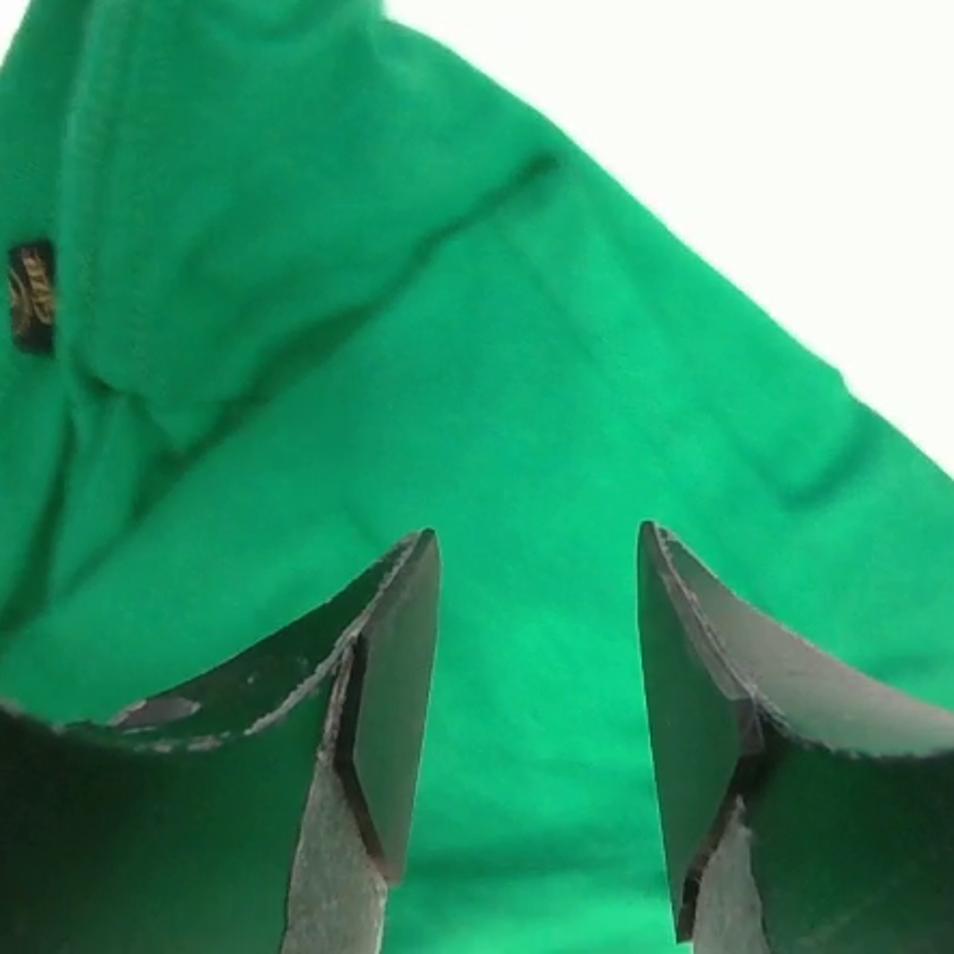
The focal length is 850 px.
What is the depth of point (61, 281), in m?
0.141
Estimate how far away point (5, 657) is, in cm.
15.2
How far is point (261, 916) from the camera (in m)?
0.067
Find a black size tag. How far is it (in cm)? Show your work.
Location: (29, 259)
Opposite edges: (32, 244), (32, 352)
Size in pixels = 352 - 244 = 108 px
True size ≈ 1.8 cm
Depth = focal length · true size / size in pixels = 850 · 1.8 / 108 = 14.2 cm
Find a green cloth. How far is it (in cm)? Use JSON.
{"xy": [365, 313], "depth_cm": 17.6}
